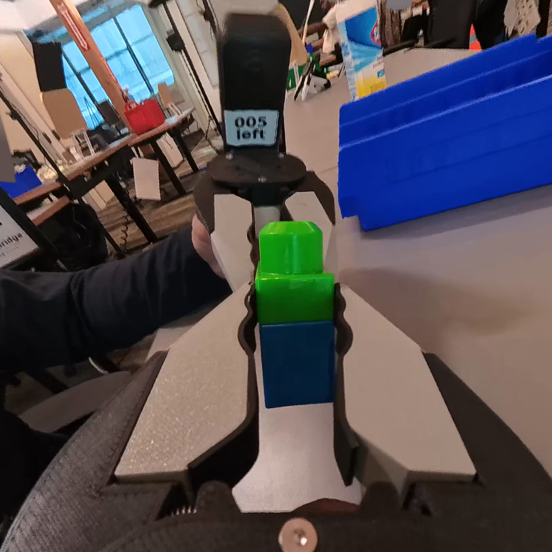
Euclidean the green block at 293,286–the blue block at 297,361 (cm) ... 3
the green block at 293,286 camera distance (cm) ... 13
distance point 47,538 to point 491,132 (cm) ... 39
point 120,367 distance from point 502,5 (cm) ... 485
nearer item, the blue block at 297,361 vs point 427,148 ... blue block at 297,361
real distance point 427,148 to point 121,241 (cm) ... 352
